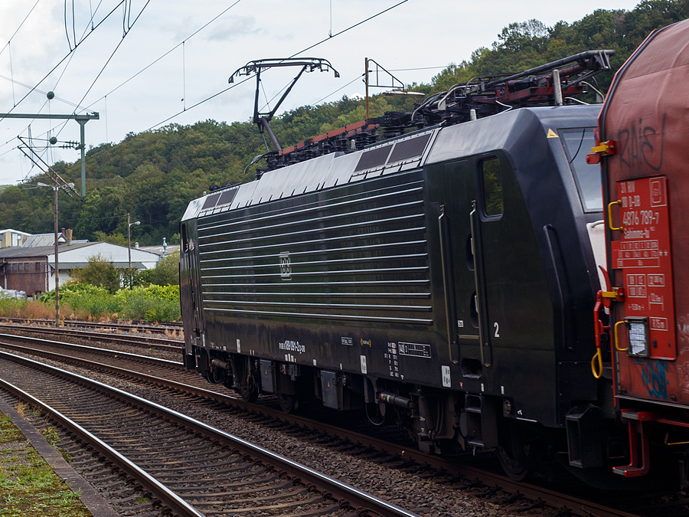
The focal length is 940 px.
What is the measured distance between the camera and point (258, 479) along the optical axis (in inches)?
435

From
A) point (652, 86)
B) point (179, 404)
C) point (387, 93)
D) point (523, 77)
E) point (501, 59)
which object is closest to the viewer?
point (652, 86)

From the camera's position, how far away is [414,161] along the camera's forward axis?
10.3 meters

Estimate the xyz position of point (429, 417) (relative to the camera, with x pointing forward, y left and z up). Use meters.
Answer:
(10.48, -0.95, -1.76)

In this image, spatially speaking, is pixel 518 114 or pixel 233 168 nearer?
pixel 518 114

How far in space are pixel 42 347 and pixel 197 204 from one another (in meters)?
17.6

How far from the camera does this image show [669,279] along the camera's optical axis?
6303 millimetres

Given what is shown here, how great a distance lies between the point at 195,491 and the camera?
10586mm

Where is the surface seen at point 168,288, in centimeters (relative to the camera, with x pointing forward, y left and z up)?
(5736, 1060, -180)

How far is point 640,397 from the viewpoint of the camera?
259 inches

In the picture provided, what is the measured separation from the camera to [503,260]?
860 cm

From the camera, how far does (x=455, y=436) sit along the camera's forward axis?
10.2m

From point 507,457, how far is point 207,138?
63.0 metres

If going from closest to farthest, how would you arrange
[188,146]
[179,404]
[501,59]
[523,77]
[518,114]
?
[518,114] → [523,77] → [179,404] → [501,59] → [188,146]

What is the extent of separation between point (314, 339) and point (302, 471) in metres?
2.85

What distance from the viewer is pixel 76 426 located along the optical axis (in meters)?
14.8

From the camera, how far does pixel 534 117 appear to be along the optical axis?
8.36 metres

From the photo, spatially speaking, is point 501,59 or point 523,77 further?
point 501,59

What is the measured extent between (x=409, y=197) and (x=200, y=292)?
30.0 ft

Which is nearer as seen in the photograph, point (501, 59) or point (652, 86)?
point (652, 86)

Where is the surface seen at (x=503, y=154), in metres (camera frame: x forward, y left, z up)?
(8.53, -1.45, 0.95)

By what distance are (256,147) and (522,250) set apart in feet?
157

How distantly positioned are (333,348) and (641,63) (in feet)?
21.8
